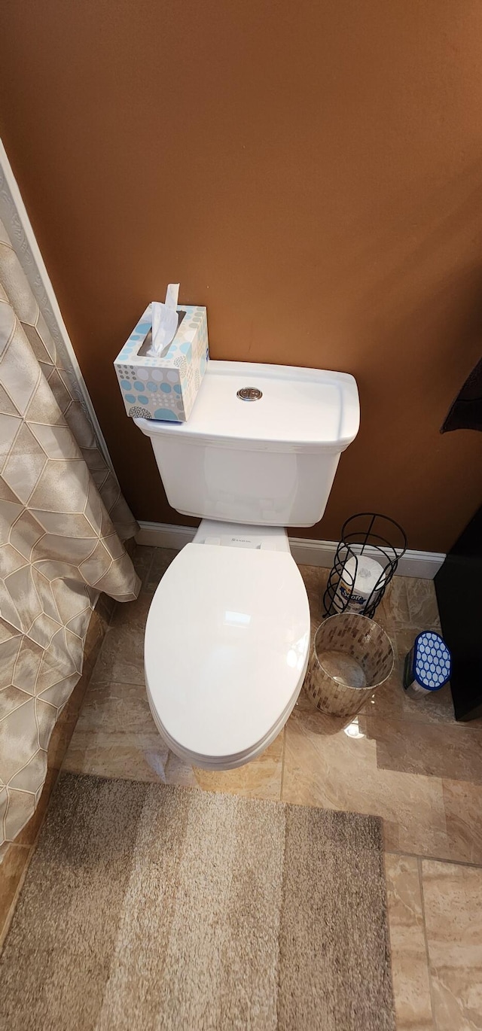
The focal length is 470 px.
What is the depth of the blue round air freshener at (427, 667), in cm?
125.3
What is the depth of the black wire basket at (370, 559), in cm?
135.4
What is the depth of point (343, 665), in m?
1.276
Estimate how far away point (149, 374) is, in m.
0.853
